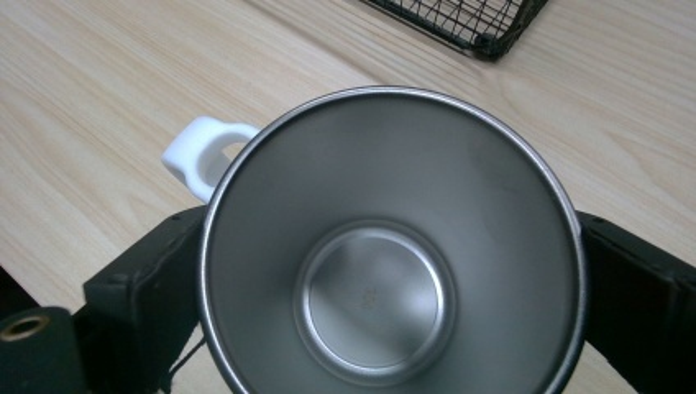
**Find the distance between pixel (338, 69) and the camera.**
around 22.9 centimeters

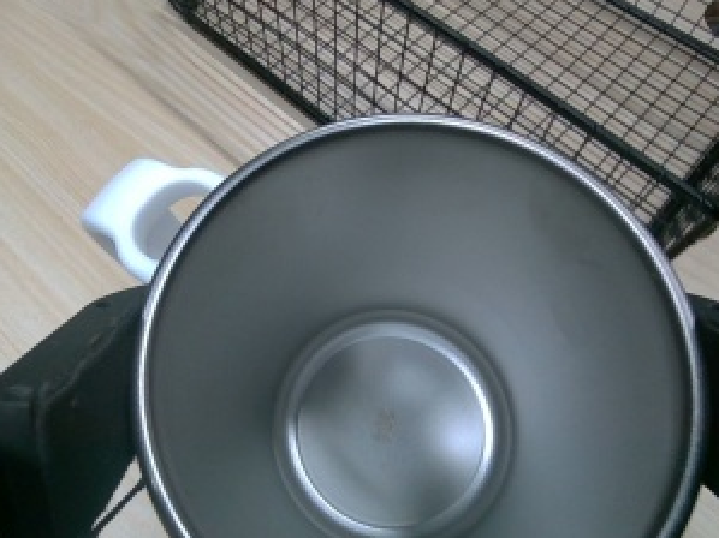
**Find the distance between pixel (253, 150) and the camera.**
around 28.5 centimeters

